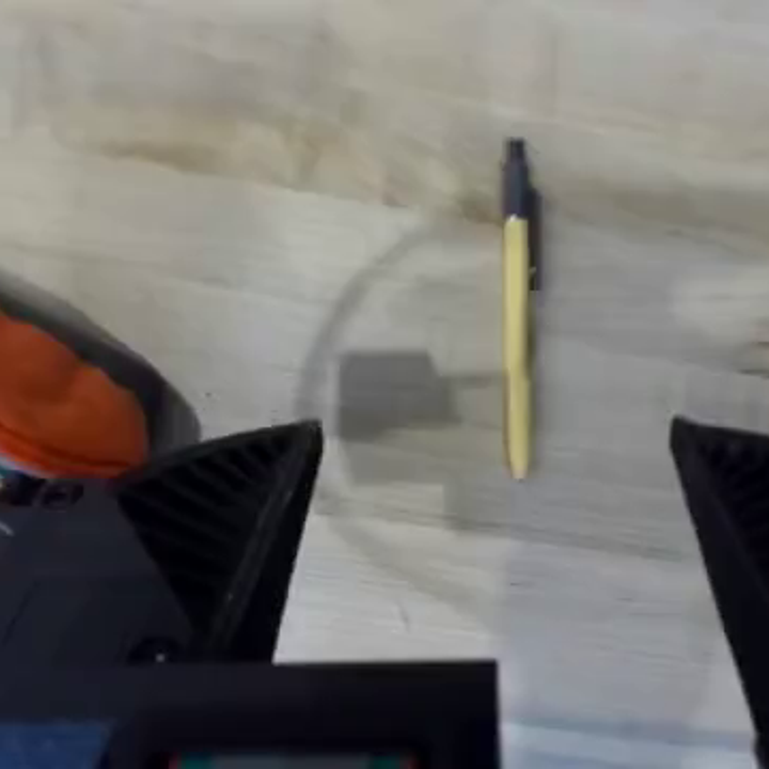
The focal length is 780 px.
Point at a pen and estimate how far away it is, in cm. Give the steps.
Pixel: (518, 321)
Edges: (521, 139), (521, 477)
Size in the image = 477 - 139 = 338 px
Physical size ≈ 14.5 cm
Distance from the camera = focal length * physical size / size in the image = 780 * 14.5 / 338 = 33.5 cm
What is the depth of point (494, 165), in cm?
33.6
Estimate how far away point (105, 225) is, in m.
0.329
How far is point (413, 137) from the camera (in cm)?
33.3
